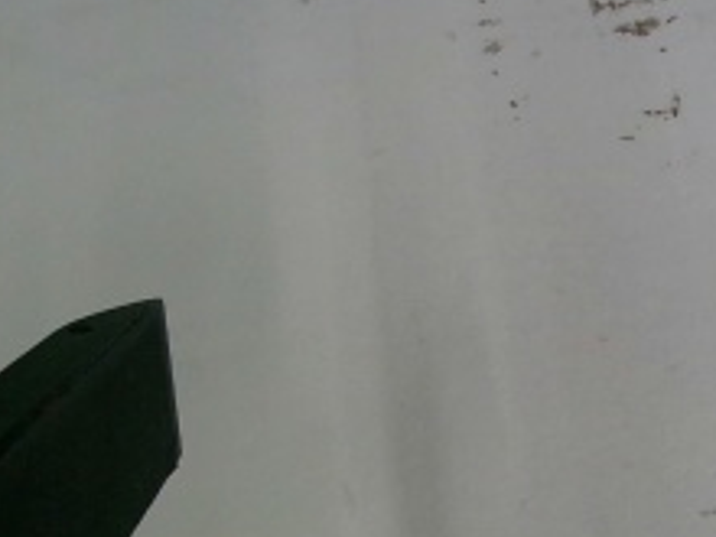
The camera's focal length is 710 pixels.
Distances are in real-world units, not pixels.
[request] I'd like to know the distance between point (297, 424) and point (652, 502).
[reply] roughly 0.113 meters
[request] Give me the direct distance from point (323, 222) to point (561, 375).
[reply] 0.093 meters or so.
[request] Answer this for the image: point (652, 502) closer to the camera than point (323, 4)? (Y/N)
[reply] Y
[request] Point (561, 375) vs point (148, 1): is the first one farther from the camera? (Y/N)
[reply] N
